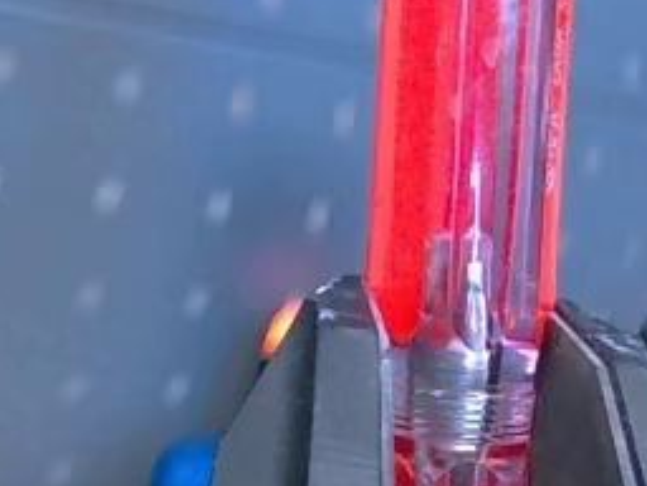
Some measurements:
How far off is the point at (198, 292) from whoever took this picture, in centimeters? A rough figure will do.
Approximately 23 centimeters
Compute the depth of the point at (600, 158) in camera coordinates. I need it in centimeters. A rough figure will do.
Approximately 25 centimeters
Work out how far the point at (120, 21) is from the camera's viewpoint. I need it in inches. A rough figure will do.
Approximately 8 inches
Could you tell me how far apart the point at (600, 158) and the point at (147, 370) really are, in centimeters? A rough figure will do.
Approximately 13 centimeters
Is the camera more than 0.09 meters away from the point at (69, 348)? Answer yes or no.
Yes
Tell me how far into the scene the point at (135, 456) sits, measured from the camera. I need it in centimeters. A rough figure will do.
Approximately 25 centimeters
